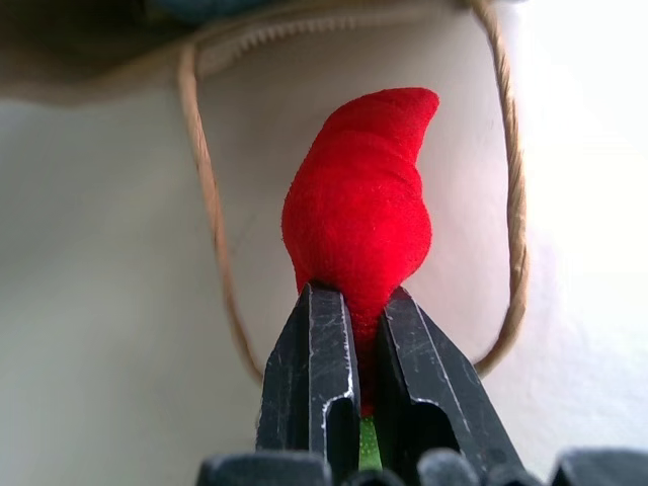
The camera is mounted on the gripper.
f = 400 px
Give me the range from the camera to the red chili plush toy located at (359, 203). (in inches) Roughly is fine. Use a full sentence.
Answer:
Relative to the camera, the red chili plush toy located at (359, 203) sits at a depth of 3 inches.
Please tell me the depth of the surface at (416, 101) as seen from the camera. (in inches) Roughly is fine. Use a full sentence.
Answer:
By my estimate, the surface at (416, 101) is 5 inches from the camera.
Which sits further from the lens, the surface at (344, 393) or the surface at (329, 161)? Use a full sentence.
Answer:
Between the surface at (329, 161) and the surface at (344, 393), the object deeper in the scene is the surface at (329, 161).
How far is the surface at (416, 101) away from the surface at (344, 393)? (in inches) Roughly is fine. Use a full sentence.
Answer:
The estimated distance from the surface at (344, 393) to the surface at (416, 101) is 4 inches.
